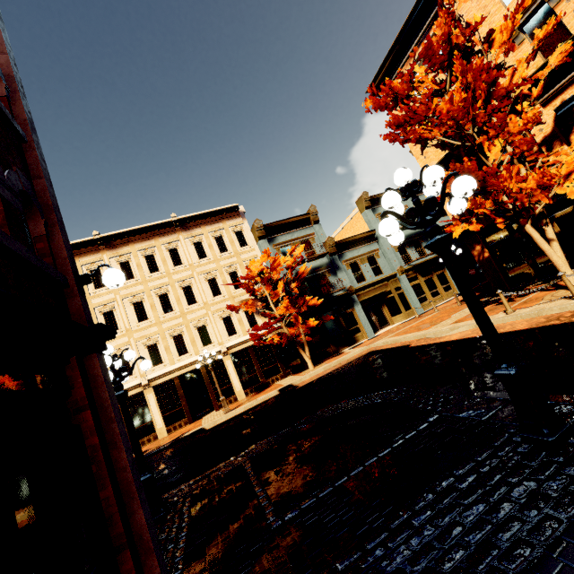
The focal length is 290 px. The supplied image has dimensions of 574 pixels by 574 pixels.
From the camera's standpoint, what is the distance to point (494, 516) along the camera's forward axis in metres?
2.61

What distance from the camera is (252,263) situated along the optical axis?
19.2 m

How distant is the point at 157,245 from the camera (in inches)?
795

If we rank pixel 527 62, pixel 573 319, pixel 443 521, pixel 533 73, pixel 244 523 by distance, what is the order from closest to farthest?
pixel 443 521 < pixel 244 523 < pixel 573 319 < pixel 527 62 < pixel 533 73

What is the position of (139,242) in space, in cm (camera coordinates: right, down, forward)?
(-1027, -309, 1998)

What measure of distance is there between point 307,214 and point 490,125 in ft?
50.1

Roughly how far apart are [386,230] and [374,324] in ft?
69.7

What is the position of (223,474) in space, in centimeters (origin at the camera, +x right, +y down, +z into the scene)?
(-147, 438, 668)

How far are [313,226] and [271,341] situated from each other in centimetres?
1054

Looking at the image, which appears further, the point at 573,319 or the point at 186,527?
the point at 573,319

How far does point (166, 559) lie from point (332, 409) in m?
5.19

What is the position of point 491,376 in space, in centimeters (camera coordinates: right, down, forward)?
(427, 186, 598)

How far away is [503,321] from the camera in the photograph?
387 inches

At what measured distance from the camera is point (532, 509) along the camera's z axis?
2512 mm

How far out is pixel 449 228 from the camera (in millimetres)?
11000

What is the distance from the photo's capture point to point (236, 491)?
555 cm

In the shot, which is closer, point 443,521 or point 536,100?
point 443,521

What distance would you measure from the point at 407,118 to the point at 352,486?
12.6m

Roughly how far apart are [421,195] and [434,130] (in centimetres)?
1881

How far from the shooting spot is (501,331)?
29.3ft

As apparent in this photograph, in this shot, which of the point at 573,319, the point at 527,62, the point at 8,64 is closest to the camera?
the point at 8,64

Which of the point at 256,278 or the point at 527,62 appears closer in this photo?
the point at 527,62

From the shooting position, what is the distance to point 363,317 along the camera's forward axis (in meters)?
22.1
